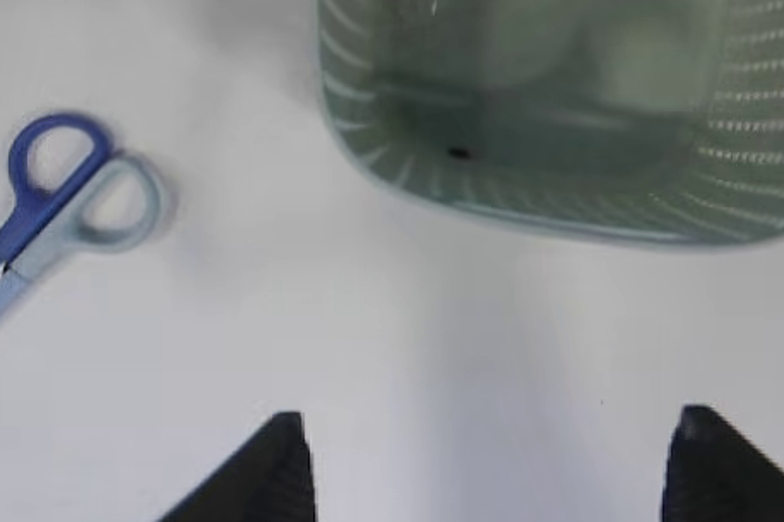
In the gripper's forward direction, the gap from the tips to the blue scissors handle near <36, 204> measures 16.9 centimeters.
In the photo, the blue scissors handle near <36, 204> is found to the left of the gripper.
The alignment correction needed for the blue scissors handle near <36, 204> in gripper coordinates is 14.7 centimeters left and 2.8 centimeters down.
